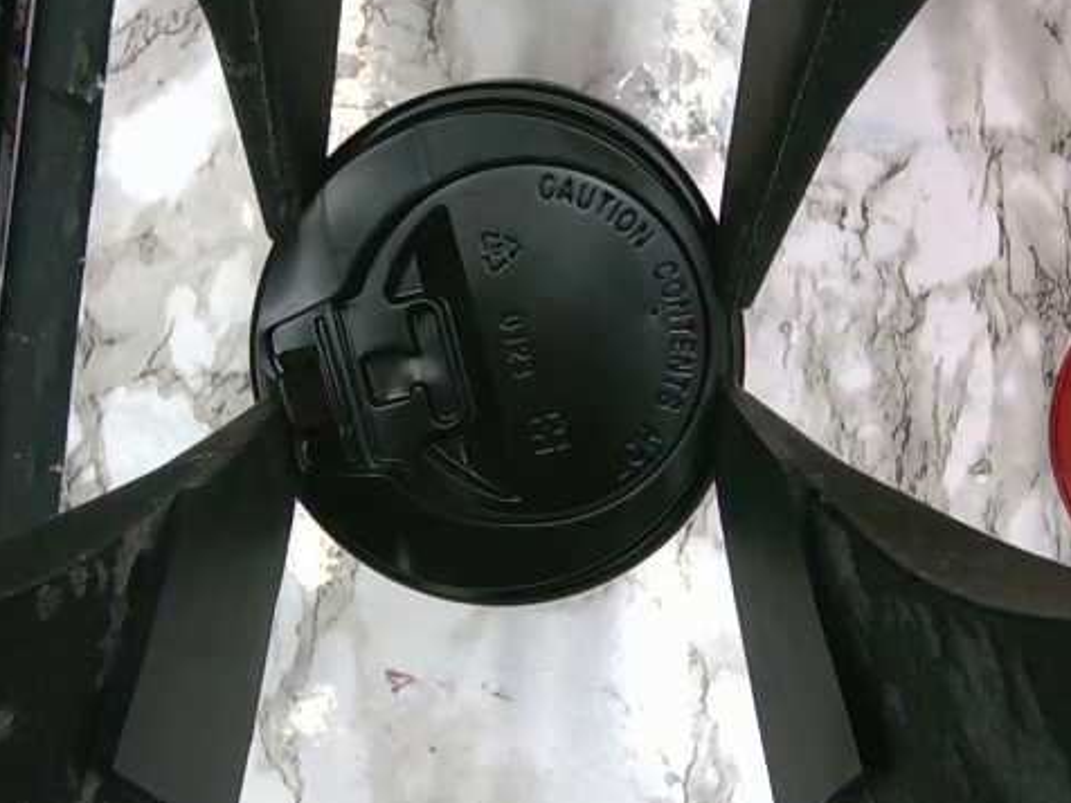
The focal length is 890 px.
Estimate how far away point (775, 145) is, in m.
0.124
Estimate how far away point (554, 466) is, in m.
0.144
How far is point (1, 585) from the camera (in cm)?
7.4
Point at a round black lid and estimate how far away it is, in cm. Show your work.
Pixel: (498, 343)
Opposite edges: (432, 94), (557, 594)
Span in pixels = √((557 - 432)² + (594 - 94)²) = 515 px
True span ≈ 8.5 cm
Depth = focal length × true span / span in pixels = 890 × 8.5 / 515 = 14.7 cm
